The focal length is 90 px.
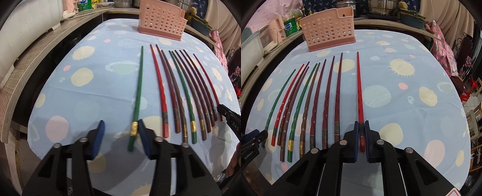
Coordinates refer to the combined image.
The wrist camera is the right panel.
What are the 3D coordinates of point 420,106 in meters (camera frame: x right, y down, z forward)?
(0.100, 0.009, 0.138)

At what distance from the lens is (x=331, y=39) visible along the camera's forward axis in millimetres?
259

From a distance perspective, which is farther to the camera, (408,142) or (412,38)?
(412,38)

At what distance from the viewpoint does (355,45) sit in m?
0.270

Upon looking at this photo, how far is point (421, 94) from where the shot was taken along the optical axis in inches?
6.01

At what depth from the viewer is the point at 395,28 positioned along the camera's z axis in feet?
1.694

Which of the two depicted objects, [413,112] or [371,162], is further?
[413,112]

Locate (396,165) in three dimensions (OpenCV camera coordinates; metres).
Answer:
(0.023, 0.044, 0.049)

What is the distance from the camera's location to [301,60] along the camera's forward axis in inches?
9.81

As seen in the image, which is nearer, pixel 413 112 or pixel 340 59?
pixel 413 112

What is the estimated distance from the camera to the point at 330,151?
6.4 cm

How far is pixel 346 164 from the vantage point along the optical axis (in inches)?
3.91

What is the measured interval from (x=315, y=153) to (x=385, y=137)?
90 millimetres

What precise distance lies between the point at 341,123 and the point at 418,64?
0.238 m

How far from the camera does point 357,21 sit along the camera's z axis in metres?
0.467

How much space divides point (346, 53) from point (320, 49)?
131 millimetres

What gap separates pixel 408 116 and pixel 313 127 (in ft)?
0.480
